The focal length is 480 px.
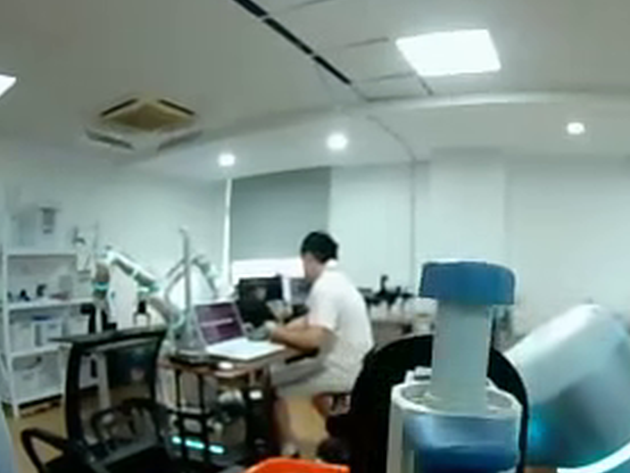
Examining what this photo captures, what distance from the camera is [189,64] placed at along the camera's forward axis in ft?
10.728

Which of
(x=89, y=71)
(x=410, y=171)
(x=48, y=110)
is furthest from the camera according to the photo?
(x=410, y=171)

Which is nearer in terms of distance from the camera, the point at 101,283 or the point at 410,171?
the point at 101,283

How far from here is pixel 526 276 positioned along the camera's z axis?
188.30 inches

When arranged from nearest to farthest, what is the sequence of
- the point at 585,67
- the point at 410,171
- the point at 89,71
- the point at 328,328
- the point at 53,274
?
the point at 328,328 → the point at 585,67 → the point at 89,71 → the point at 53,274 → the point at 410,171

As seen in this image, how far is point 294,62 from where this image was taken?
131.12 inches

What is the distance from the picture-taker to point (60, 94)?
3.431 metres

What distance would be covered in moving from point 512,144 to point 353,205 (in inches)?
79.95

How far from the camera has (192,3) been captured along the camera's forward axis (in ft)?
8.096

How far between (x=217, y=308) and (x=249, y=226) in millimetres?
4065

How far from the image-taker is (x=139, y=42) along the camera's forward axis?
9.349 feet

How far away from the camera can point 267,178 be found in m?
6.442

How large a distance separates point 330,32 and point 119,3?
4.331 feet

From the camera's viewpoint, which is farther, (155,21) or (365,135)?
(365,135)

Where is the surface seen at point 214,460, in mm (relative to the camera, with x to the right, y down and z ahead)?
(-589, 1157, 2371)

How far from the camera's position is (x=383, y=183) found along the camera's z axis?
18.744 feet

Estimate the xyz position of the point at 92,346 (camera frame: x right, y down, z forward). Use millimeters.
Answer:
(-708, 299, 1365)

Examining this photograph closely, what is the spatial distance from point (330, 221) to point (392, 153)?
115.4 cm

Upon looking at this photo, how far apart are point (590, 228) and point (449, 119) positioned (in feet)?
6.574

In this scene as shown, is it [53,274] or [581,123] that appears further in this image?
[53,274]

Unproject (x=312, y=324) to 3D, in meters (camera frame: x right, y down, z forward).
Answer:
(-0.015, 0.444, 2.452)

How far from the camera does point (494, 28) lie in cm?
264.5

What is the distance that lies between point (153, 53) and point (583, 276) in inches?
178.01
